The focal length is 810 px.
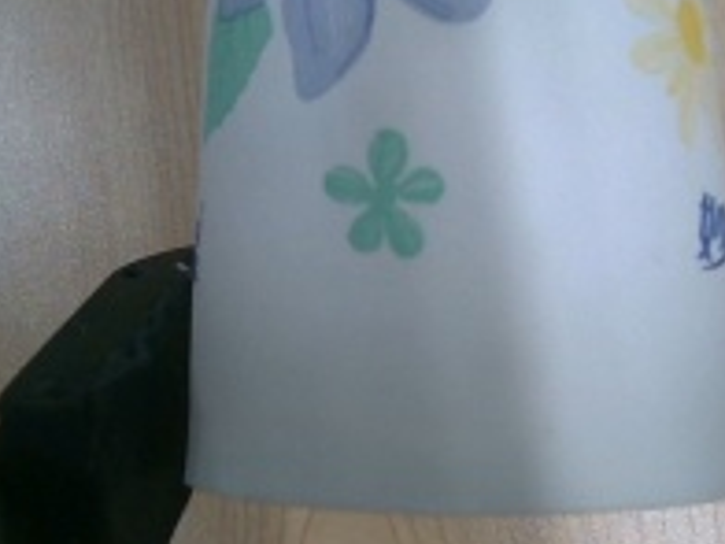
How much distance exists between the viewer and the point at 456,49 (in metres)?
0.067

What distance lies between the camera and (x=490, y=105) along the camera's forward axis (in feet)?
0.218

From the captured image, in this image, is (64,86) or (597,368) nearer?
(597,368)

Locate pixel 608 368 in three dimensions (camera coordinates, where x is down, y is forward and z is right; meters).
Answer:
(0.008, 0.067, 0.021)

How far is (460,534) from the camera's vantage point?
15.8 cm

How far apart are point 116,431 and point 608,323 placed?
1.69 inches

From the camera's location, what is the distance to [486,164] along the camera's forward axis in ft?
0.218

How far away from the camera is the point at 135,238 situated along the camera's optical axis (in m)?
0.164

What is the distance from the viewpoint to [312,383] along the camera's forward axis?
0.229 feet

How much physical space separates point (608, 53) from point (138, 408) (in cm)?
5.2

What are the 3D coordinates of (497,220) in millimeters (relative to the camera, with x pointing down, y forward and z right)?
(-4, 66, 11)

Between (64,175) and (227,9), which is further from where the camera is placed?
(64,175)

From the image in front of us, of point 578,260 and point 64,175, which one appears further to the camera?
point 64,175

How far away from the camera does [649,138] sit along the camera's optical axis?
70 mm

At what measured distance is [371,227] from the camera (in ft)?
0.223

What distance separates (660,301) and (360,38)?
35mm

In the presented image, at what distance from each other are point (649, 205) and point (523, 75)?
0.016 meters

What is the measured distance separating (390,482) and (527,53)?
0.037m

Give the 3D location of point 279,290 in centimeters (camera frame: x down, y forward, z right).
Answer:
(0.2, 7.2, -0.7)

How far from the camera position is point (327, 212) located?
0.228 feet

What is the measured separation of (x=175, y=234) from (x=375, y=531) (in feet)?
0.233
